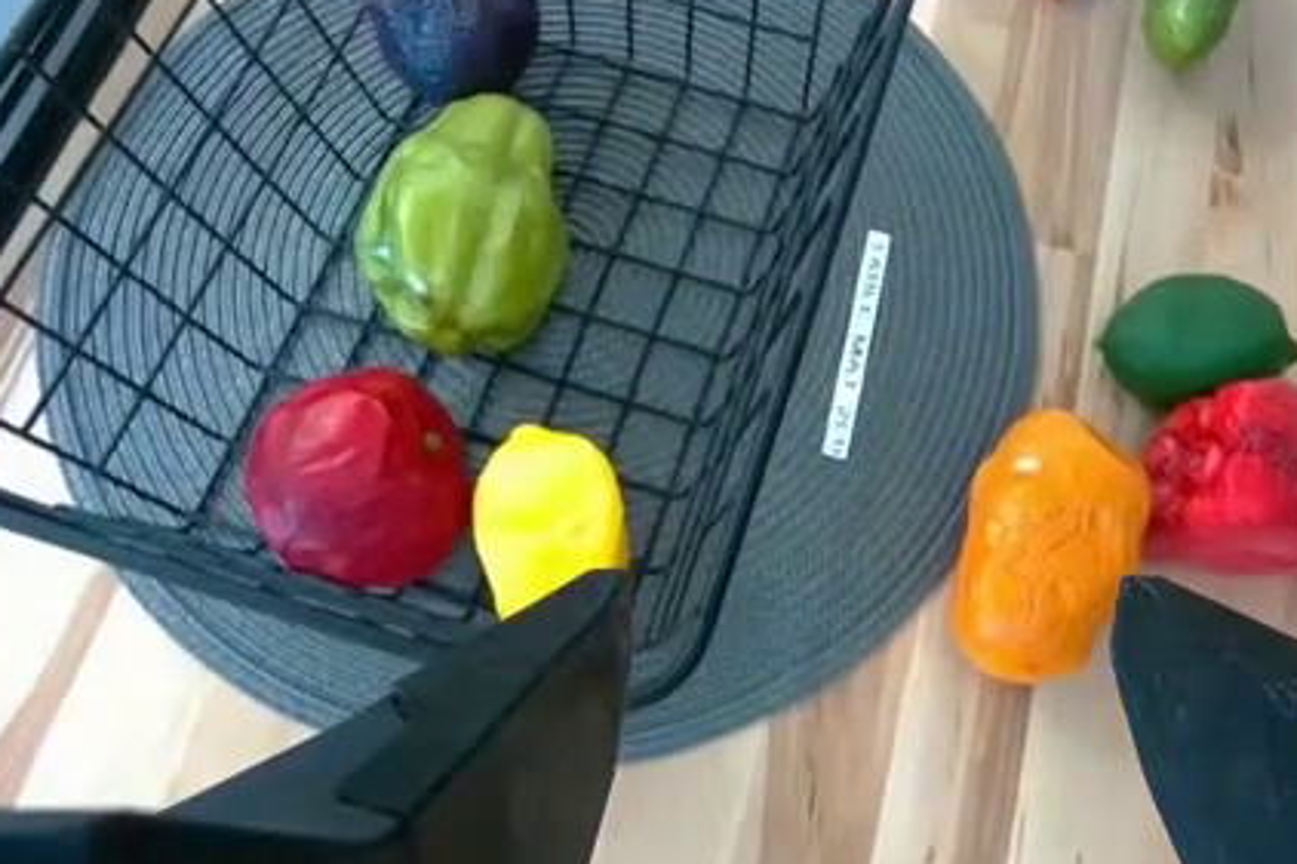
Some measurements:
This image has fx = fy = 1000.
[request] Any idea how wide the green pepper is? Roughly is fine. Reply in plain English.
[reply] The span of the green pepper from edge to edge is 6 cm.
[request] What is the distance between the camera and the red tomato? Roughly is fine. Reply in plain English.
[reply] Judging by eye, the red tomato is 29 cm from the camera.
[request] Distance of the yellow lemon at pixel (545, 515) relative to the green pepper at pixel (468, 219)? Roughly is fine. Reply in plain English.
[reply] The distance of the green pepper from the yellow lemon is about 10 cm.
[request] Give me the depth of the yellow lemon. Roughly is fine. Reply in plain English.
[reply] Measured from the camera, the yellow lemon is 30 cm away.
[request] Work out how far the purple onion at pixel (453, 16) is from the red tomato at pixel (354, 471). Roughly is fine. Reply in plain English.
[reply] The segment joining the purple onion and the red tomato has a length of 17 cm.
